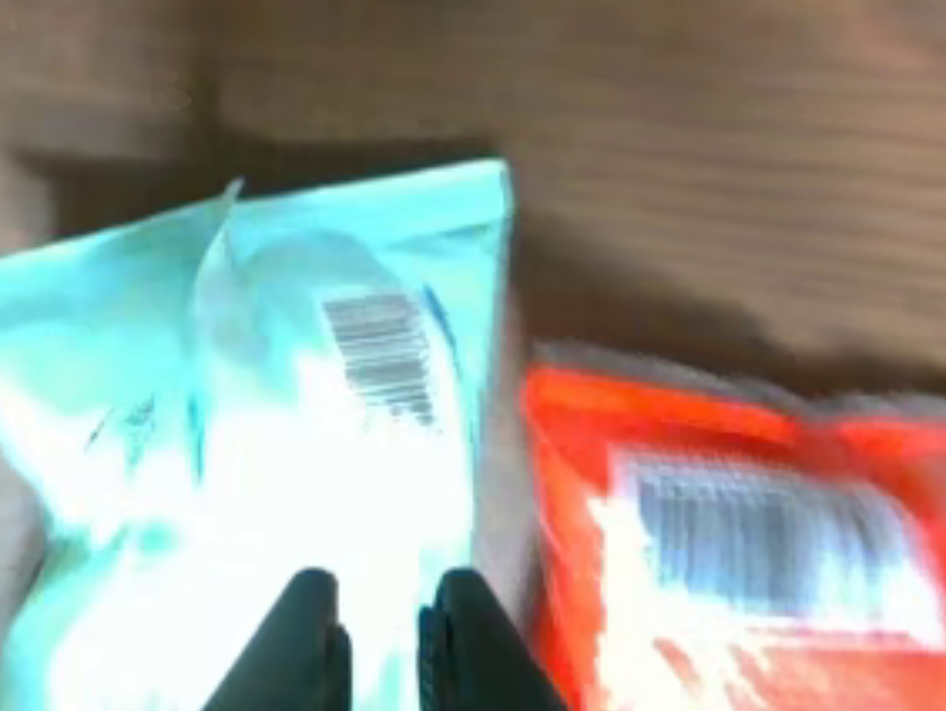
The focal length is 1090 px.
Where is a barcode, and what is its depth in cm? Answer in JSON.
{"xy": [377, 323], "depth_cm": 13.7}
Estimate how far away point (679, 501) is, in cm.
14.4
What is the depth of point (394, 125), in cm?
16.3
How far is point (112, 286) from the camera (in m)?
0.14
